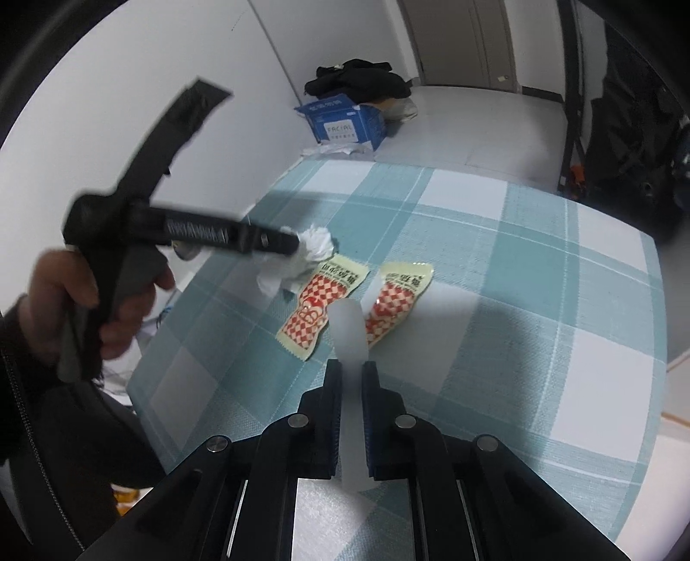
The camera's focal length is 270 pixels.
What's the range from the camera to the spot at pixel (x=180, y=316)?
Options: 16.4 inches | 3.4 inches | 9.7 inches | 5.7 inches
9.7 inches
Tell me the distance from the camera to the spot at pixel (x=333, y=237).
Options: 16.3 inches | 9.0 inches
9.0 inches
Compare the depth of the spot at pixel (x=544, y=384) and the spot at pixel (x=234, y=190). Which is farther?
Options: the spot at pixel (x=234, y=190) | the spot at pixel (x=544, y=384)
the spot at pixel (x=234, y=190)
